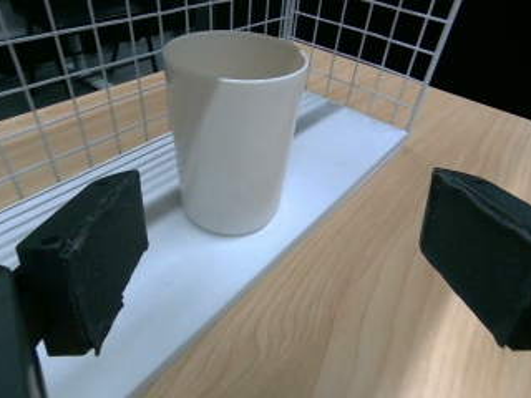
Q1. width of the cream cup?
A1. 0.063 meters

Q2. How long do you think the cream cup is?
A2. 0.119 meters

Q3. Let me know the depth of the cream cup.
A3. 0.170 meters

